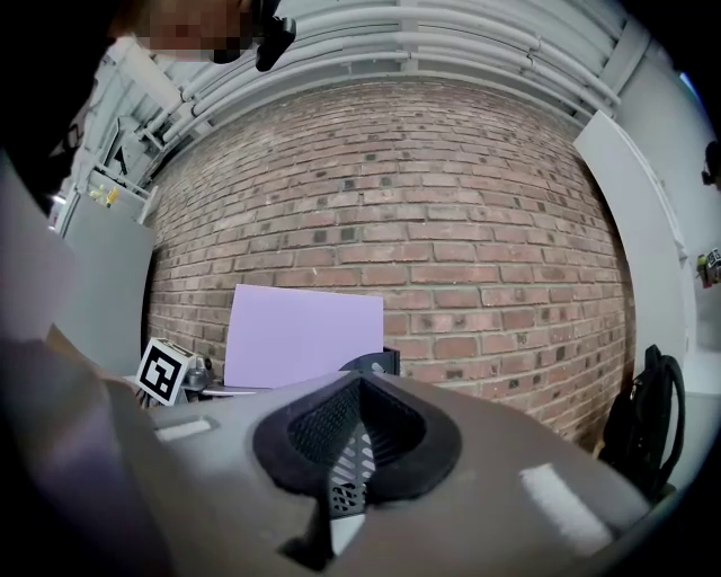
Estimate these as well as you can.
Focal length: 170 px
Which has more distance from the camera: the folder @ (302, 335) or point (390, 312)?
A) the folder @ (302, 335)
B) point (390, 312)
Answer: B) point (390, 312)
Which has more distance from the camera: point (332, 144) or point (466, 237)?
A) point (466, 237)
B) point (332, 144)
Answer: B) point (332, 144)
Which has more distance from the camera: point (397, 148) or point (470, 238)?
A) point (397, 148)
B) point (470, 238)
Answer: A) point (397, 148)
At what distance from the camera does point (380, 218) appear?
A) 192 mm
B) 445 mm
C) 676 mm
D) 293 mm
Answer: B) 445 mm
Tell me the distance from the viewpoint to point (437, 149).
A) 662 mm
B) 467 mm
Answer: B) 467 mm
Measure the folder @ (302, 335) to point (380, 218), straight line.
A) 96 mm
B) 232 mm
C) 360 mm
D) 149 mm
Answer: C) 360 mm
